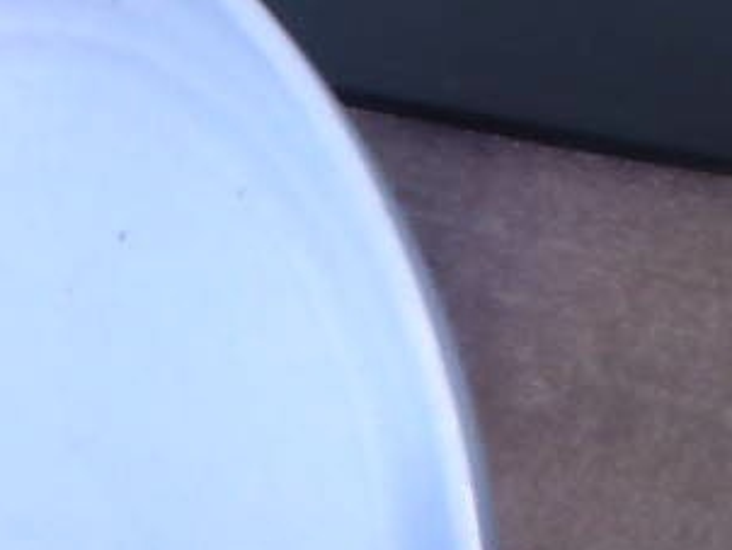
range to the spot at (359, 337) (metres)	0.13
depth at the spot at (304, 347) (metres)	0.14
the spot at (728, 311) → the spot at (386, 27) length (metres)	0.13
the spot at (728, 311) or the spot at (386, 27) farther away	spot at (386, 27)
depth reading for the spot at (180, 30) (metres)	0.14
measured depth of the spot at (180, 369) (metres)	0.15
depth of the spot at (711, 238) (metres)	0.27
